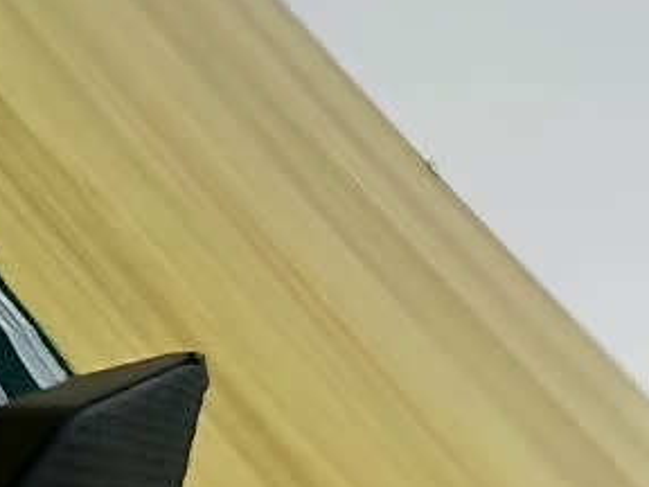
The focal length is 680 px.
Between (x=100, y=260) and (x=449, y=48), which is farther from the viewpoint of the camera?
(x=449, y=48)

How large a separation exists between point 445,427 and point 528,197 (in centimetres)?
32.9

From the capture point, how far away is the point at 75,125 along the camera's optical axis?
1.163ft

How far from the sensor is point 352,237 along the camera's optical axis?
0.458 meters

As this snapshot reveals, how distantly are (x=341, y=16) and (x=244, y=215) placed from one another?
1.263ft

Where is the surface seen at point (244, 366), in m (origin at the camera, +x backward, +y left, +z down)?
(-0.294, 0.033, 0.052)

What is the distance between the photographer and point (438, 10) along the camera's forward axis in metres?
0.654

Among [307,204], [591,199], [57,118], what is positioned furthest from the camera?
[591,199]

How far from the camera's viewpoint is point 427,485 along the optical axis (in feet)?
1.018

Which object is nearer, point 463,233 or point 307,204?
point 307,204

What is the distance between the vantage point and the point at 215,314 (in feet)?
1.017

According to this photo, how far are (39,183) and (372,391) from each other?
0.567 feet

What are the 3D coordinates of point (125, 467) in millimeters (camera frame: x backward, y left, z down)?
(-81, 22, 26)

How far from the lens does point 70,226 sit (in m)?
0.297

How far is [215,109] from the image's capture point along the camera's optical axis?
1.533 ft

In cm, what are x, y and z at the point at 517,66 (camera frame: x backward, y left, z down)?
(-62.1, -17.6, -16.2)

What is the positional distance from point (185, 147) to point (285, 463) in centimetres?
20.6

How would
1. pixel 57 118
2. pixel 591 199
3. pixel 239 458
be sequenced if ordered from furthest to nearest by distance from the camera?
pixel 591 199
pixel 57 118
pixel 239 458

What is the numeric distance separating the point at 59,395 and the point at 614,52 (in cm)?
59.9

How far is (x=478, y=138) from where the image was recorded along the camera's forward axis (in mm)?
646

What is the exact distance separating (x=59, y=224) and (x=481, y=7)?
18.46 inches

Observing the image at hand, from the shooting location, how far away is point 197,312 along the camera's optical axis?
30.2cm

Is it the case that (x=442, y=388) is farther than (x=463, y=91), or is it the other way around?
(x=463, y=91)
